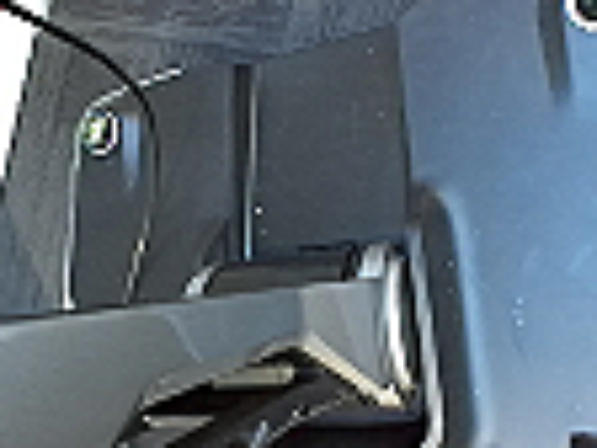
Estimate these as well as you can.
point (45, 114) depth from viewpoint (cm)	103.3
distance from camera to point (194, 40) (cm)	87.5
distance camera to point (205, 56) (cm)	86.7
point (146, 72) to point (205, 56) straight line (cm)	13.6
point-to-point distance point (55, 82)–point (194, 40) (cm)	35.2
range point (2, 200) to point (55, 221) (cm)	16.7
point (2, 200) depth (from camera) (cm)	107.8
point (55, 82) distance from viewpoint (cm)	102.4
